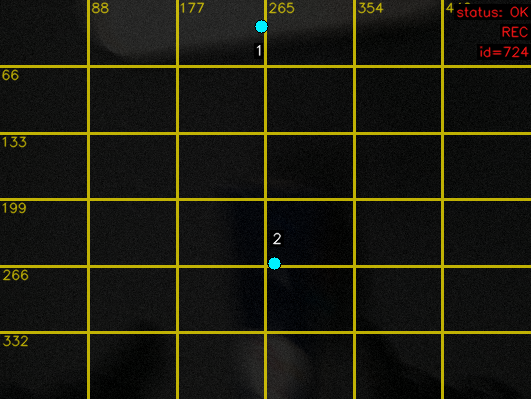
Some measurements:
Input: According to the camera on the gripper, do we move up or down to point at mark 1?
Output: up
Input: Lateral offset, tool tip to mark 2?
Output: right 0.9 cm
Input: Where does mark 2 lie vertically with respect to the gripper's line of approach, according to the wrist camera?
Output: up 3.6 cm
